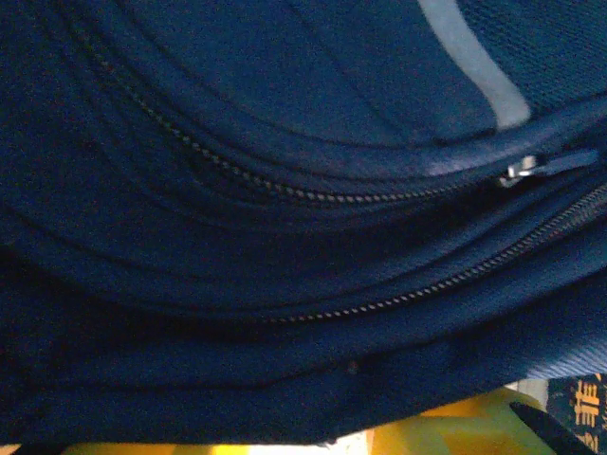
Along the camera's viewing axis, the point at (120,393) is 6.5 cm out.
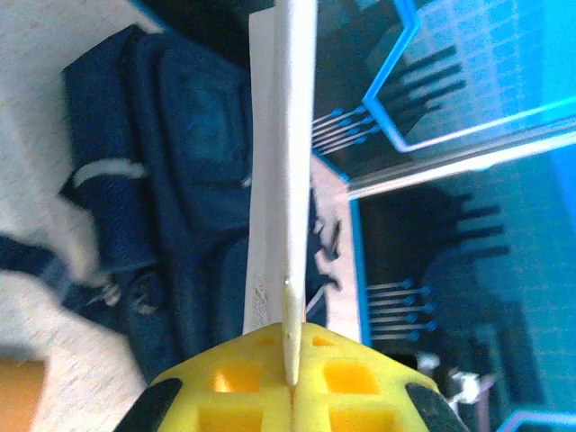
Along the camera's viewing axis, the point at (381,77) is 56.7 cm out.
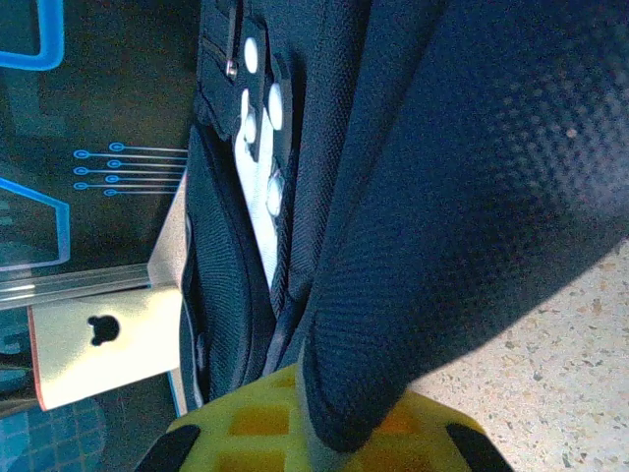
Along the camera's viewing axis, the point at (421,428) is 6.2 cm out.
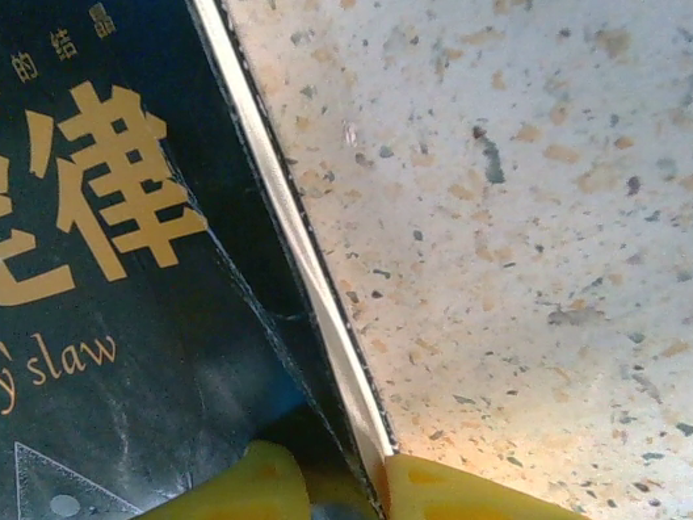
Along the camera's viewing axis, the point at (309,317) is 7.8 cm out.
